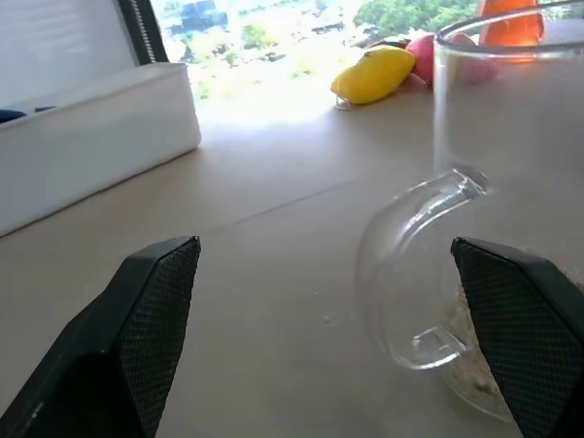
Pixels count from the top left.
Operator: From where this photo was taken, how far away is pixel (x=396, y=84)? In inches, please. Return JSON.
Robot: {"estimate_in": 18.5}
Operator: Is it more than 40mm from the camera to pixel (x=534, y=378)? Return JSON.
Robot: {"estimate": true}
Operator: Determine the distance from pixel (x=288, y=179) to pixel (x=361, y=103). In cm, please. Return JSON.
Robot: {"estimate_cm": 19.8}
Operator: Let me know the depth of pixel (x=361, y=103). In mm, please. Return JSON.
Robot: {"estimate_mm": 467}
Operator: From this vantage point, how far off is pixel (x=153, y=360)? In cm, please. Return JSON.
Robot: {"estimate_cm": 6.8}
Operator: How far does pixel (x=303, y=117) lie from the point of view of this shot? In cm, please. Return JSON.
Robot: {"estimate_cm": 45.9}
